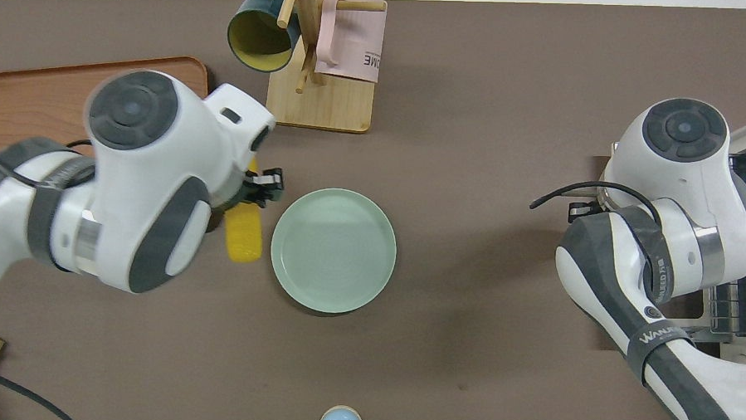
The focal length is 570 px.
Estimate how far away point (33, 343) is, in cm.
84.0
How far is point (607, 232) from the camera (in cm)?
52.8
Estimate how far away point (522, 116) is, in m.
0.88
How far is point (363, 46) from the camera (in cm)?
68.7
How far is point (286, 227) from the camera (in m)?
0.85
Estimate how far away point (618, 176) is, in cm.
57.6
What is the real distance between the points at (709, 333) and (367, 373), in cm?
49.0
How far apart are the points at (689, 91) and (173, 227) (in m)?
0.82
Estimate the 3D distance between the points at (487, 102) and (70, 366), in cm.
74.1
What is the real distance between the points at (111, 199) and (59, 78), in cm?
56.9
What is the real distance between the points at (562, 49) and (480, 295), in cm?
40.4
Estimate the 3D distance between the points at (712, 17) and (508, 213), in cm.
45.0
